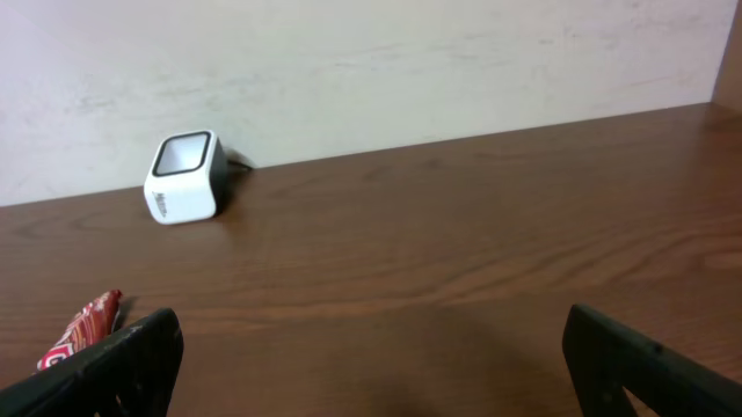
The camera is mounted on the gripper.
Suppose two copies of the white scanner slid sideways at the same speed in opposite directions. Which way, left or right, is the one that exits the photo first going?
Left
If the red-brown candy wrapper were perfectly sharp in this shot, would any blur on the white scanner come from it being behind the focus or in front of the focus?
Behind the focus
When the white scanner is dragged toward the photo's centre, which side of it leads, right or left?
Right
If a crop mistakenly cut the red-brown candy wrapper out of the photo, which half was removed, right or left?
Left
Under the rule 'ignore the white scanner unless it is the nearer of it and the red-brown candy wrapper to the lens', is the white scanner ignored?
Yes
